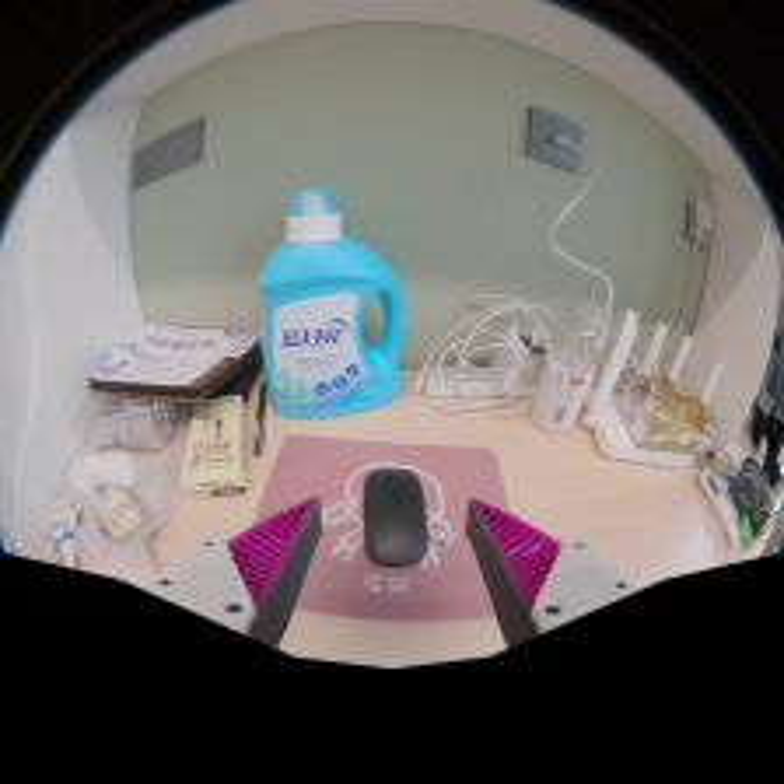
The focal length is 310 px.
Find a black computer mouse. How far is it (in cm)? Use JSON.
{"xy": [397, 516], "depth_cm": 26.9}
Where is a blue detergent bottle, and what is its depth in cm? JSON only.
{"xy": [316, 288], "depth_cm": 29.7}
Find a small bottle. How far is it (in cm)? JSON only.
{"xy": [568, 379], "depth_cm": 33.5}
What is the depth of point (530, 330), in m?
0.436
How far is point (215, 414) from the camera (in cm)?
34.0
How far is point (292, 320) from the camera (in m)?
0.310
